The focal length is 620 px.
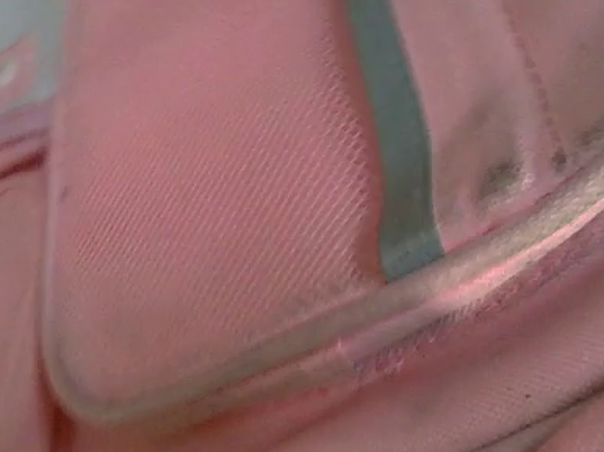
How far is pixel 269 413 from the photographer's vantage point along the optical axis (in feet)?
0.394

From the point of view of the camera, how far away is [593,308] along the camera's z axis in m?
0.097

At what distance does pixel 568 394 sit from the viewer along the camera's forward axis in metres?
0.093

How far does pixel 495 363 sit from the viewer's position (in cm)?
10.3

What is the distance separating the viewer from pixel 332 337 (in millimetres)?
113

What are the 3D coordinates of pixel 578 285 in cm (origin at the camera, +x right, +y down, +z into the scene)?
(4.5, 1.0, 10.2)

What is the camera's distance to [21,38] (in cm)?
23.3

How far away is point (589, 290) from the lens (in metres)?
0.100

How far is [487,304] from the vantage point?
0.110m

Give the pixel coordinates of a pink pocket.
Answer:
(304, 211)
